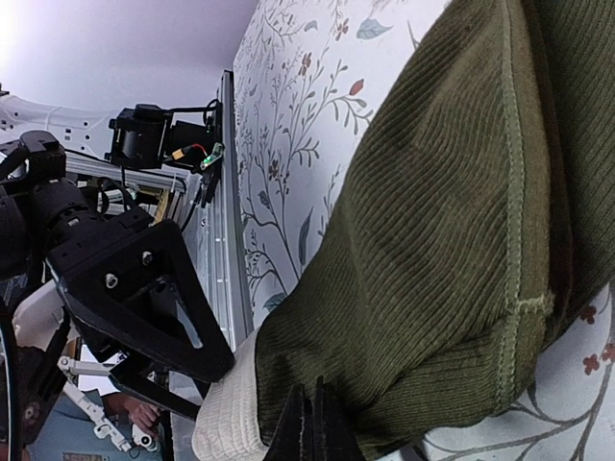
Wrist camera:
Is the surface at column 360, row 80 more distant from the camera than 30 cm?

no

which is deeper the surface at column 209, row 168 or the surface at column 409, row 375

the surface at column 209, row 168

How far does the surface at column 135, row 335 lie from the point of view of this shot? Give it in cm.

11.6 cm

Determine whether the surface at column 36, row 225 or the surface at column 390, row 339 is closer to the camera.

the surface at column 390, row 339

what depth is the surface at column 374, row 243 at
Give it in cm.

8.5 cm

Straight-line distance, the surface at column 409, row 375 to the surface at column 36, row 225? Give it in cm.

23.3 cm

